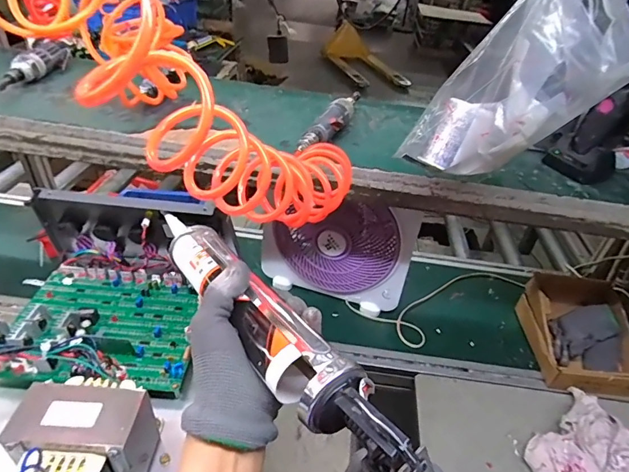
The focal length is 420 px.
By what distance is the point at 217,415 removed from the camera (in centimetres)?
29.2

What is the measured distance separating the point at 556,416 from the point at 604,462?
4.03 inches

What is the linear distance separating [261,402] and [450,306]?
751 millimetres

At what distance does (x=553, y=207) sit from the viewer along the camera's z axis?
604 millimetres

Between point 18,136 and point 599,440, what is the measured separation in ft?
3.418

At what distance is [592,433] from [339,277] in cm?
52.5

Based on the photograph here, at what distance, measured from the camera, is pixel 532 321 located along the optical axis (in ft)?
2.876

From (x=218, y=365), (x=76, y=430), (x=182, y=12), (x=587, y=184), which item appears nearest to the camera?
(x=218, y=365)

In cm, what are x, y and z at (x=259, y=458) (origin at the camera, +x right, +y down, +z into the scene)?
(-3.9, 16.0, 29.9)

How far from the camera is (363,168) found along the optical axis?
0.604 meters

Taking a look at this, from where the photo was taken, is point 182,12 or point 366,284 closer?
point 366,284

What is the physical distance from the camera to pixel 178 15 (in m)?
2.492

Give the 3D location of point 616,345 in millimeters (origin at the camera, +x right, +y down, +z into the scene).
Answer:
(632, 229, 836)

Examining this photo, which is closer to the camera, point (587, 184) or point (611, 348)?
point (587, 184)

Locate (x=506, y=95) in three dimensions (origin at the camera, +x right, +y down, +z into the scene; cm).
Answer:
(21.3, -15.4, 45.2)

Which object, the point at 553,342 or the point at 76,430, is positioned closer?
the point at 76,430

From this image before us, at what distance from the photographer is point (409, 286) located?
965 mm

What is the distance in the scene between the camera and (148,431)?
39.4cm

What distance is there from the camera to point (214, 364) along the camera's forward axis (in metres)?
0.309

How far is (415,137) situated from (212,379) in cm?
35.2

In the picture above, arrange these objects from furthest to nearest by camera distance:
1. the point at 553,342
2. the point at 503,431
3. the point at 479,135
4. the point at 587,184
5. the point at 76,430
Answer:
1. the point at 553,342
2. the point at 503,431
3. the point at 587,184
4. the point at 479,135
5. the point at 76,430

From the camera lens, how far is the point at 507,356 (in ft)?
2.811

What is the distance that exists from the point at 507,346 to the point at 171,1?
260.2 centimetres
